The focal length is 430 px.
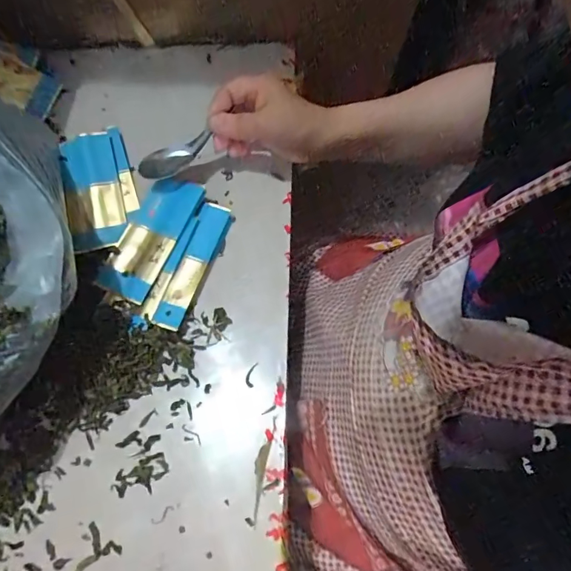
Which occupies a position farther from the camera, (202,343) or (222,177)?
(222,177)

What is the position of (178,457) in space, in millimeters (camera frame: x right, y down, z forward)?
(-86, 138, 349)

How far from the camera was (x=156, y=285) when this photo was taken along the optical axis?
39.7 cm

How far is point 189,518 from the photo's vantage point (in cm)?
33.3

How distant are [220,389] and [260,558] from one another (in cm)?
12.8

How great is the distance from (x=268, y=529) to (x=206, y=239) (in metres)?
0.250

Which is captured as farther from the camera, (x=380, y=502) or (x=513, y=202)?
(x=380, y=502)

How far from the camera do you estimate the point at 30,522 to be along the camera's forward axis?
33.7cm

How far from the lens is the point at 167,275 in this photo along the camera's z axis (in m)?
0.398

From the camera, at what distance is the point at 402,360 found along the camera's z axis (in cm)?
30.2

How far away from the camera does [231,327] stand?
1.278 feet

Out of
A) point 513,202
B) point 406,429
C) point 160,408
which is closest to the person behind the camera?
point 513,202

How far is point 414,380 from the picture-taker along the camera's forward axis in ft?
0.965

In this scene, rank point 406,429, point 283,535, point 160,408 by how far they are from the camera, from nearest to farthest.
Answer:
point 406,429
point 283,535
point 160,408

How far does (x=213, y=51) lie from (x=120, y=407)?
1.452 feet

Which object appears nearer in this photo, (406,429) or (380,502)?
(406,429)

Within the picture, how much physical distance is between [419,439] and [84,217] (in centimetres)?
36.6

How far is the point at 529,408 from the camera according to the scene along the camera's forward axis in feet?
0.682

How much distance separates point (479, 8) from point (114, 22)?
383 mm

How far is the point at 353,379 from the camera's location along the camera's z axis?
0.345 meters

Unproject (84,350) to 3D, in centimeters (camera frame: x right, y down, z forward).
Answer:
(-17.6, 5.7, 38.0)

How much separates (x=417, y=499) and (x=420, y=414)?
60mm

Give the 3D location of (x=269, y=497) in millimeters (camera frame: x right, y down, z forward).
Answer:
(-12, 164, 335)
